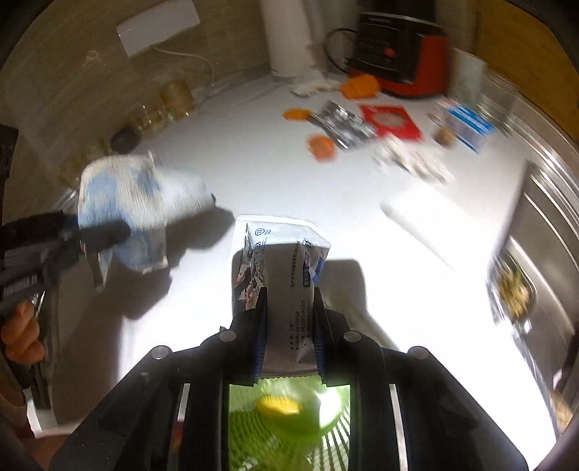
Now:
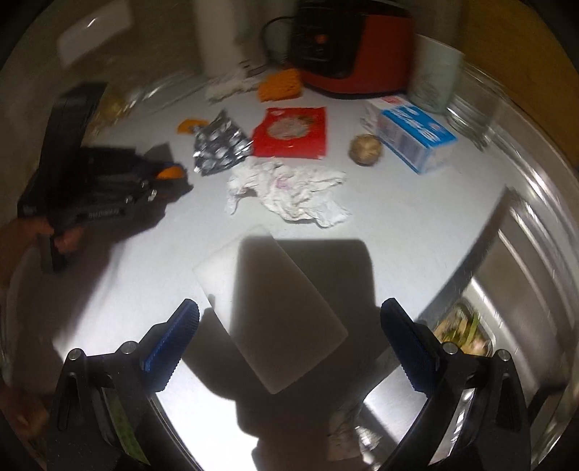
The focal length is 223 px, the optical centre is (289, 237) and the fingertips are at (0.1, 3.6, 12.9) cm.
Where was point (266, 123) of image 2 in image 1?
[367, 115]
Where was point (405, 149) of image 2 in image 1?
[467, 136]
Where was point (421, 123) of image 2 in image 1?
[473, 118]
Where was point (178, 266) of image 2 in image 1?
[362, 208]
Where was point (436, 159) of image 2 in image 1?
[487, 144]
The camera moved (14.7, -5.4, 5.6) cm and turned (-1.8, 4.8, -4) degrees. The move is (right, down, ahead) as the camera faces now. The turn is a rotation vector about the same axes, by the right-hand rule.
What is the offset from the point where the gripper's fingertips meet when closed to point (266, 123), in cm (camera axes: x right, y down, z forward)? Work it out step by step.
Same point in image 1: (367, 115)
Lens distortion: too large to triangulate
Depth by eye ~ 25.8 cm
Right of the camera ~ -3.0 cm
Down from the camera ~ -14.7 cm
From the fingertips = (right, down, depth) - fingertips = (-3.0, -14.7, 25.8) - (0.1, 3.6, 12.9) = (-3.1, -18.3, 12.9) cm
Between the fingers? no
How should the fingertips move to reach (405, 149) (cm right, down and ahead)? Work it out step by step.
Same point in image 1: (467, 136)
Lens distortion: too large to triangulate
Depth by eye ~ 20.4 cm
Right of the camera ~ 12.6 cm
Down from the camera ~ -9.6 cm
From the fingertips = (right, down, depth) - fingertips = (12.6, -9.6, 20.4) - (0.1, 3.6, 12.9) = (12.5, -13.2, 7.5) cm
Between the fingers? no
